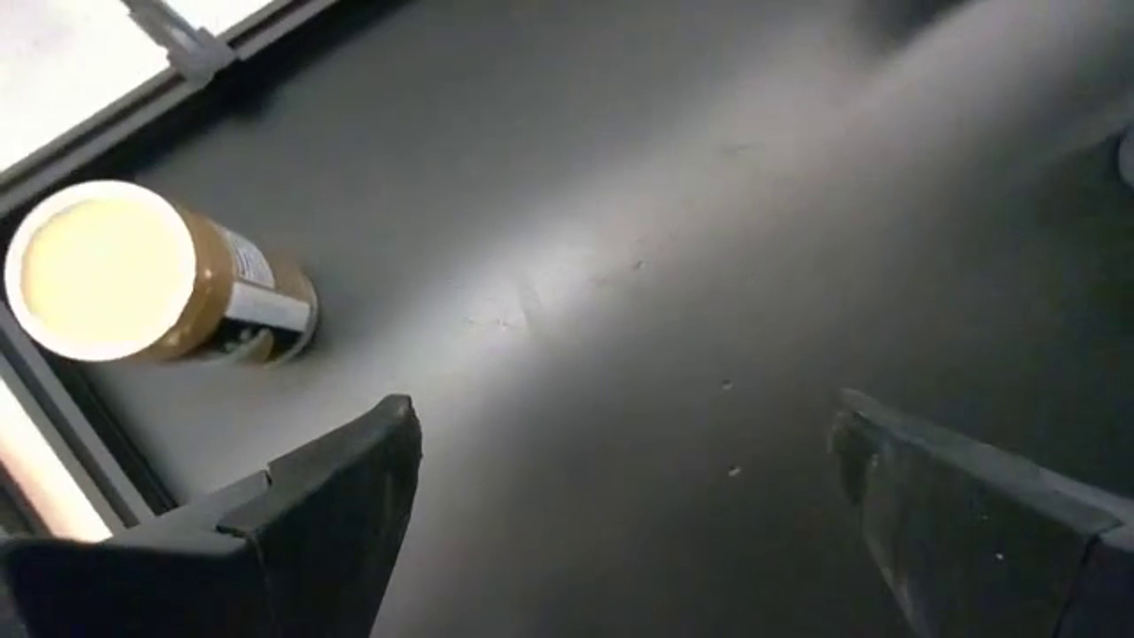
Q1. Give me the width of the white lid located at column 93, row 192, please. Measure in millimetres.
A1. I'd estimate 56 mm.

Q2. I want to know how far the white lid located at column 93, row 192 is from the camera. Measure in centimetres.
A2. Around 18.6 cm.

